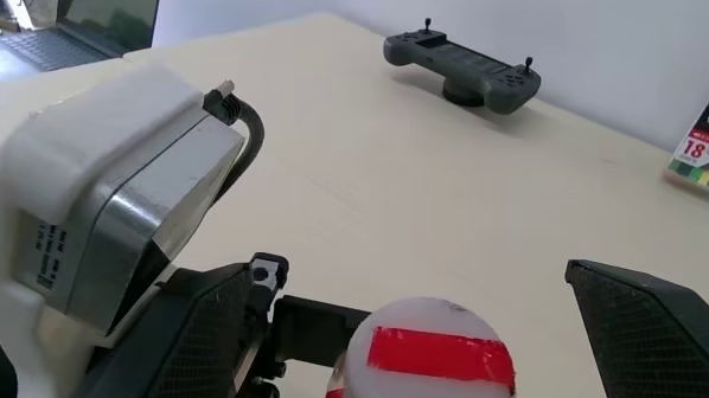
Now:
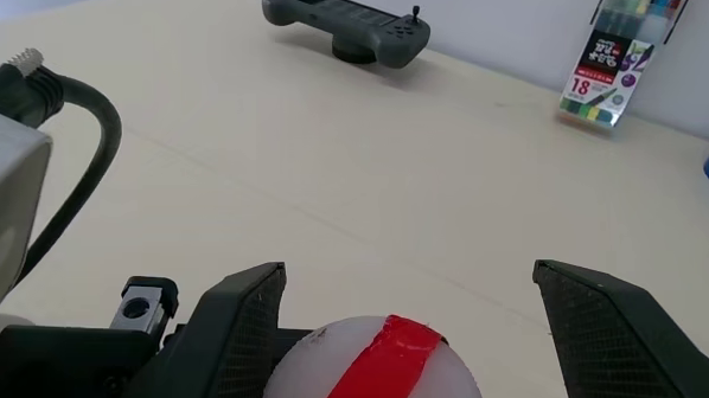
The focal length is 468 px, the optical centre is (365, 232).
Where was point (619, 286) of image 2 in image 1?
on the gripper
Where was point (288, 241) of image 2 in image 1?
[382, 259]
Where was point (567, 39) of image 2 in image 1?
[685, 101]
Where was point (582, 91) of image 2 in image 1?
[695, 154]
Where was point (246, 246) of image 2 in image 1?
[344, 259]
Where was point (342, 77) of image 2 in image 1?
[449, 118]
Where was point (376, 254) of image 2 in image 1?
[462, 284]
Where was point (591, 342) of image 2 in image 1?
on the gripper
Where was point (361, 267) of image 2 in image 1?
[445, 293]
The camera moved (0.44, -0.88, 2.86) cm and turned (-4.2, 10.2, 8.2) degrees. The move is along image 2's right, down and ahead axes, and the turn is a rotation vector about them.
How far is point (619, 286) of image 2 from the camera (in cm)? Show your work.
Match in image 1: it moves with the camera, so can't triangulate
Depth ≈ 7.9 cm
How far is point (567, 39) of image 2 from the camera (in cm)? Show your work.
Match in image 1: (685, 101)
Lens distortion: small
Without the rotation = (685, 101) rotated by (4.2, -10.2, -8.2) degrees = (559, 41)
Parallax in x = 559 - 567 = -8 px, too small to triangulate
Depth ≈ 57.4 cm
